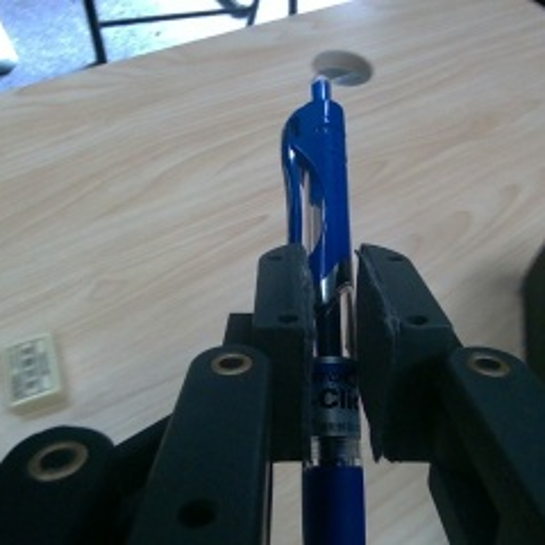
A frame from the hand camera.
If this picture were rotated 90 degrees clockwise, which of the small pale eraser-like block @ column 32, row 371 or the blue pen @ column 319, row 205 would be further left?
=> the small pale eraser-like block
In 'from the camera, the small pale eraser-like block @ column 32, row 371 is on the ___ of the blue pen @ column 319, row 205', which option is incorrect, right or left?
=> right
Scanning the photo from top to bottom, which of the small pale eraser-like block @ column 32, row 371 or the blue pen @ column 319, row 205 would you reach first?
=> the blue pen
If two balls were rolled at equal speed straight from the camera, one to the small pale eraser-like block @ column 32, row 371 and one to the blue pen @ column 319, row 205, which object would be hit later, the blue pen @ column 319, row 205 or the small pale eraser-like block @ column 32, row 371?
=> the small pale eraser-like block
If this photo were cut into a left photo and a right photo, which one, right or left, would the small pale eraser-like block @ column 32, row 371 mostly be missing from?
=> right
